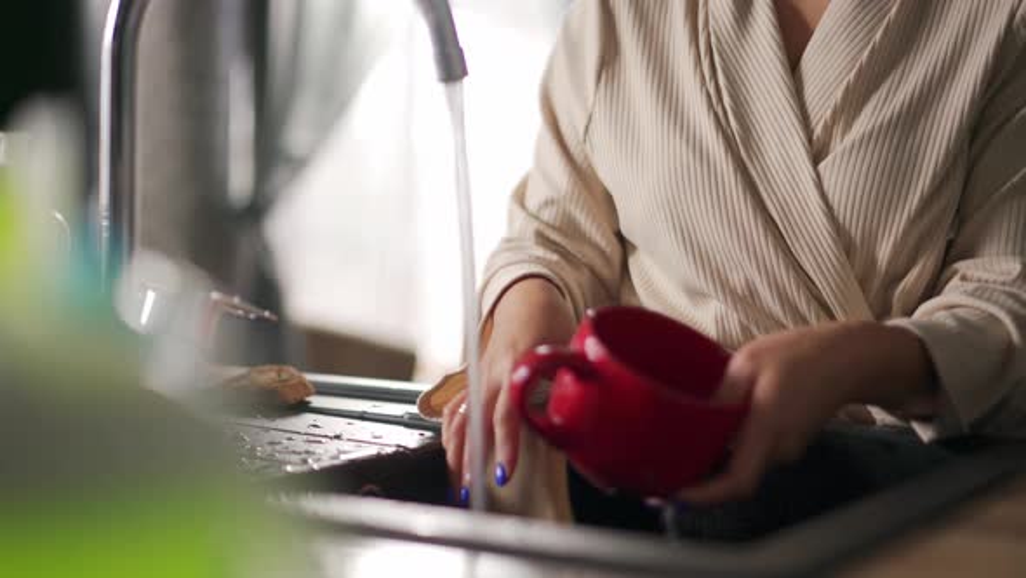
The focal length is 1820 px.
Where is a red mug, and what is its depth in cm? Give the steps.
Position in the image: (632, 401)
Endpoints: (515, 366), (736, 430)
Span in the image = √((736 - 515)² + (430 - 366)²) = 230 px
Actual span ≈ 13.2 cm
Depth = focal length × actual span / span in the image = 1820 × 13.2 / 230 = 104.5 cm
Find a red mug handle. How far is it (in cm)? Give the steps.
Position in the image: (531, 380)
Endpoints: (538, 430), (550, 345)
Span in the image = √((550 - 538)² + (430 - 345)²) = 86 px
Actual span ≈ 4.9 cm
Depth = focal length × actual span / span in the image = 1820 × 4.9 / 86 = 103.7 cm
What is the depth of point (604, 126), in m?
1.488
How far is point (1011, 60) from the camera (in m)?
1.340
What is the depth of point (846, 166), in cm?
135.7
